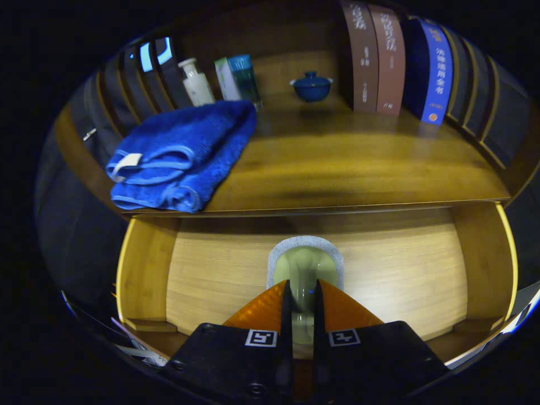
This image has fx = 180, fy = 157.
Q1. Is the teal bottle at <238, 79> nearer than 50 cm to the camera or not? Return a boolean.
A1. True

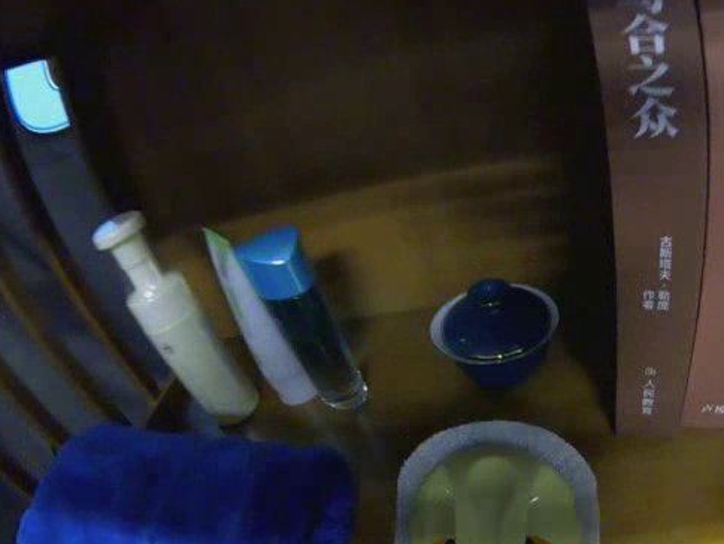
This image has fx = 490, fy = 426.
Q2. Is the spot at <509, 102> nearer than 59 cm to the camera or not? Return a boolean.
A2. True

